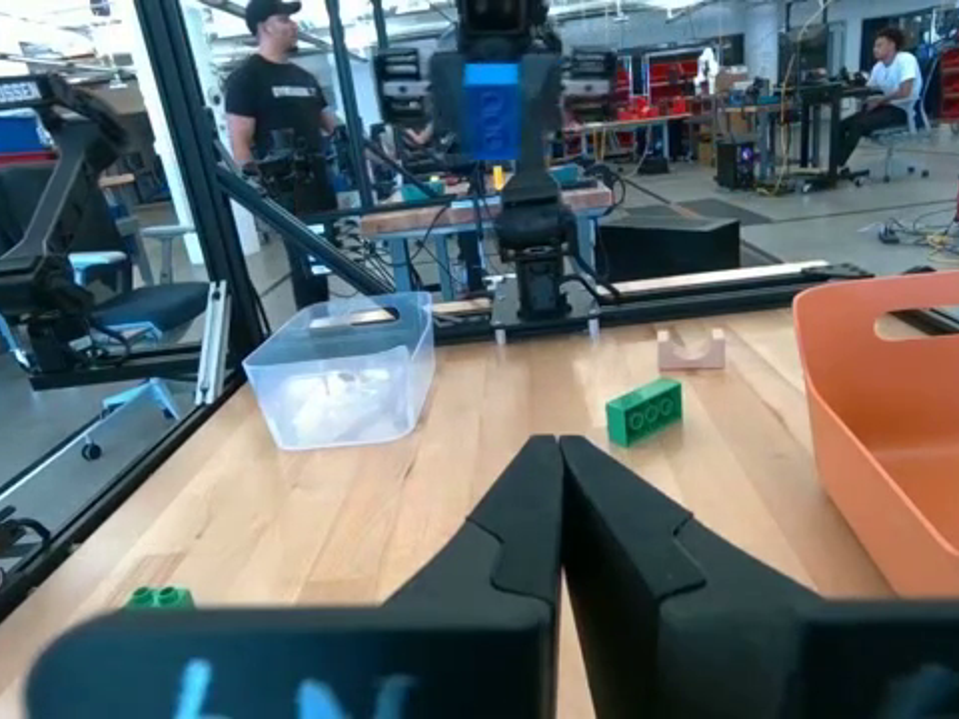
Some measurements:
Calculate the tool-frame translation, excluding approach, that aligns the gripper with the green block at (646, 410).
You'd move 10 cm right and 15 cm down.
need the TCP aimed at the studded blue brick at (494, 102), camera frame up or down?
That's a move up.
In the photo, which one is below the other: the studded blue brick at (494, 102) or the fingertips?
In the photo, the fingertips are below the studded blue brick at (494, 102).
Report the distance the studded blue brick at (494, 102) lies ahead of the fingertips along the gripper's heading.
40 cm forward.
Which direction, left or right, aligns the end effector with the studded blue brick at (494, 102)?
I'm going with left.
